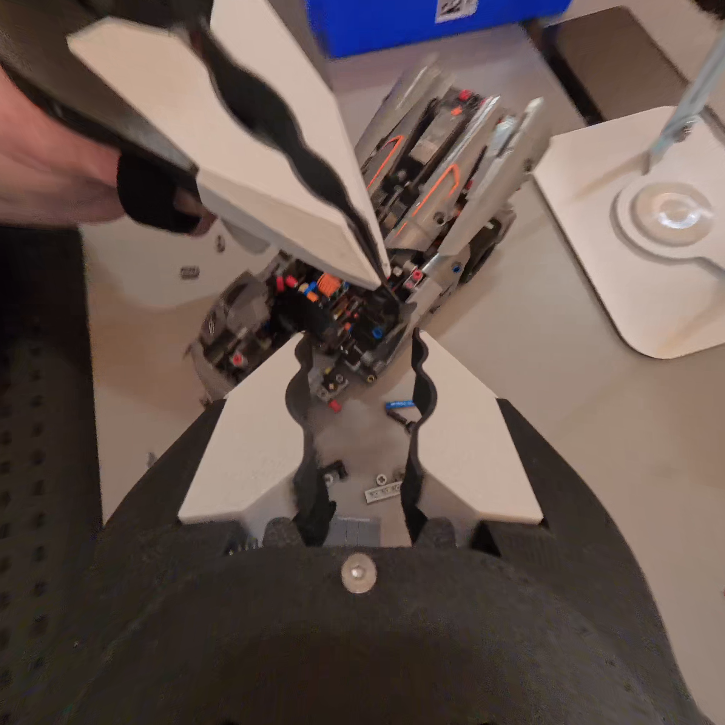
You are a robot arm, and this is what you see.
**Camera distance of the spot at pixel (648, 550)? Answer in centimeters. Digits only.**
20.4

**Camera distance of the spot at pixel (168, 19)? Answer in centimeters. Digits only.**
9.9

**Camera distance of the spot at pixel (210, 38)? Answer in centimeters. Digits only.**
9.3

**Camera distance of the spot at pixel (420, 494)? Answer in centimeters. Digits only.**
7.3

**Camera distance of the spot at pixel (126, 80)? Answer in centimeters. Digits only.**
8.2

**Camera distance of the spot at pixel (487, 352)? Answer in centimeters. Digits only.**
24.5

